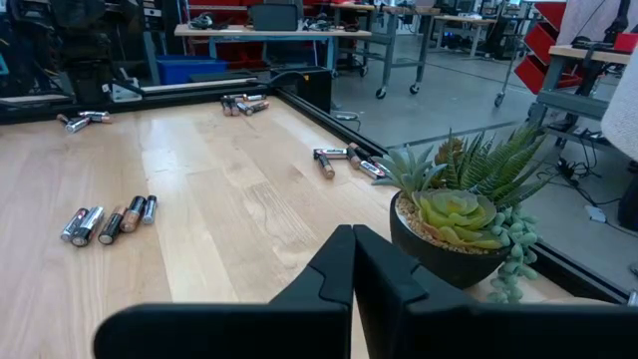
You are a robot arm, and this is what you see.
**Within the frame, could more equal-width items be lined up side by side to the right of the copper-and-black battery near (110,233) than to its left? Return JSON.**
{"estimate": "yes"}

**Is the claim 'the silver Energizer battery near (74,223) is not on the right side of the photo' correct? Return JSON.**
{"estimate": "yes"}

